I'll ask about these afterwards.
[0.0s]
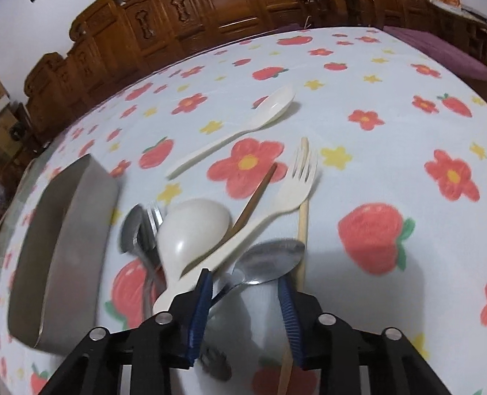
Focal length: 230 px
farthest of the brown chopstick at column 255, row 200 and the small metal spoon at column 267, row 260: brown chopstick
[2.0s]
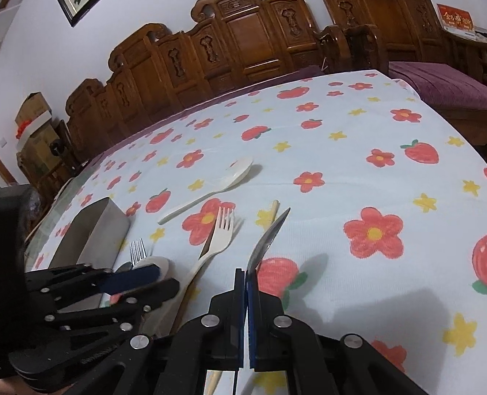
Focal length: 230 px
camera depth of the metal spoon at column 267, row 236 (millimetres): 143
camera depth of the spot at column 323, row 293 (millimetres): 150
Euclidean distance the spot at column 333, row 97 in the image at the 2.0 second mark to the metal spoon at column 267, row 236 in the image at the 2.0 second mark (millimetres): 381
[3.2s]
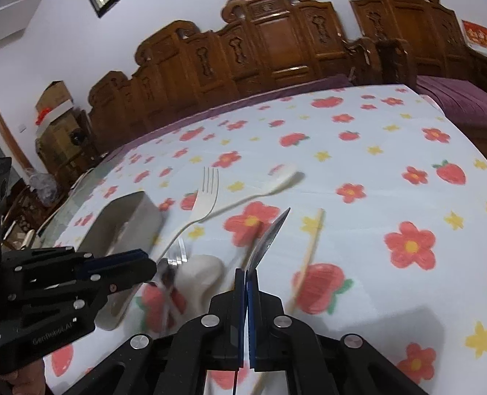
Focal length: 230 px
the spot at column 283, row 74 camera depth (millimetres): 1098
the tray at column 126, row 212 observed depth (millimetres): 371
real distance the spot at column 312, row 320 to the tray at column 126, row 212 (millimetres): 353
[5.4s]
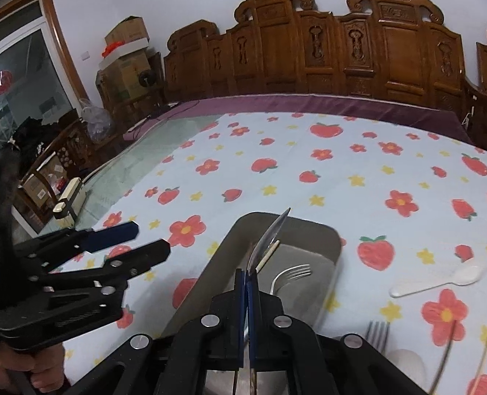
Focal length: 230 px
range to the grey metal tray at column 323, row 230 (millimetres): 223
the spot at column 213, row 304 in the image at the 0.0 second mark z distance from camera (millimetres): 125
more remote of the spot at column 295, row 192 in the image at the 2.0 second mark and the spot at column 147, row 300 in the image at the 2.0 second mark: spot at column 295, row 192 in the image at the 2.0 second mark
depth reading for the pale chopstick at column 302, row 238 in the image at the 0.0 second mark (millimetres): 136
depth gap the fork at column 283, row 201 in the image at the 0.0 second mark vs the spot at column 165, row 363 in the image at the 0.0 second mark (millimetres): 105
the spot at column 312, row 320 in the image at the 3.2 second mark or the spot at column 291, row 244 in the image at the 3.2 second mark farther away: spot at column 291, row 244 in the image at the 3.2 second mark
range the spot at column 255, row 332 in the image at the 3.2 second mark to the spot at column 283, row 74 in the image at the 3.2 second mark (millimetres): 1277
